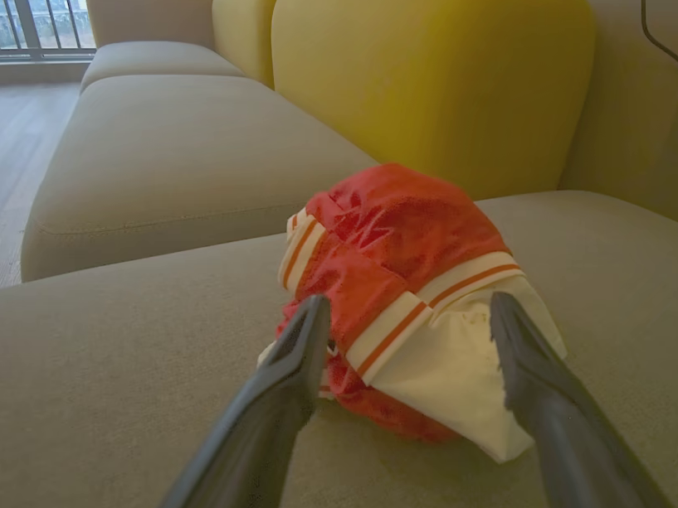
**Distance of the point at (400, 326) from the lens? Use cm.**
18.4 centimetres

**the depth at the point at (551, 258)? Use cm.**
39.5 centimetres

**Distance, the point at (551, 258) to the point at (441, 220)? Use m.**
0.231 metres

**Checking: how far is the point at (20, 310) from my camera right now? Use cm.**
34.0 centimetres

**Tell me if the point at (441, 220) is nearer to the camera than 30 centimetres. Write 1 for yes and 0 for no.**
1

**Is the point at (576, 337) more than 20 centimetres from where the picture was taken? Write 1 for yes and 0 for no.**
1

